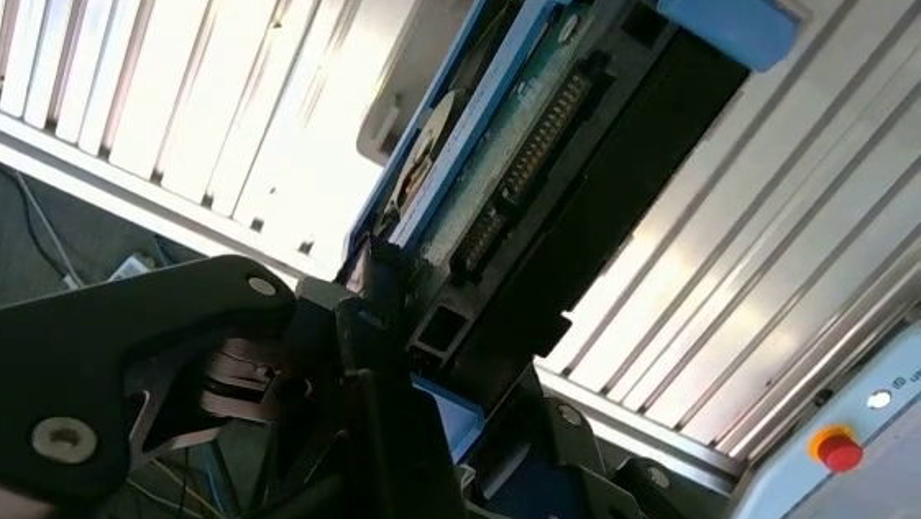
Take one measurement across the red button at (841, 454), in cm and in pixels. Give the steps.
Actual span ≈ 3.1 cm
Endpoints: (825, 438), (854, 467)
Span in the image = √((854 − 825)² + (467 − 438)²) = 41 px
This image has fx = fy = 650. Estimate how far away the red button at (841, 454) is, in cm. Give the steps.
Depth = focal length × actual span ÷ span in the image = 650 × 3.1 ÷ 41 = 49.1 cm
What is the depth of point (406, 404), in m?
0.10
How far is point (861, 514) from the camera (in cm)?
56.5
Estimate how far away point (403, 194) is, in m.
0.20
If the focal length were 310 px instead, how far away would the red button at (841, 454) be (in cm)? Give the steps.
Depth = focal length × actual span ÷ span in the image = 310 × 3.1 ÷ 41 = 23.4 cm
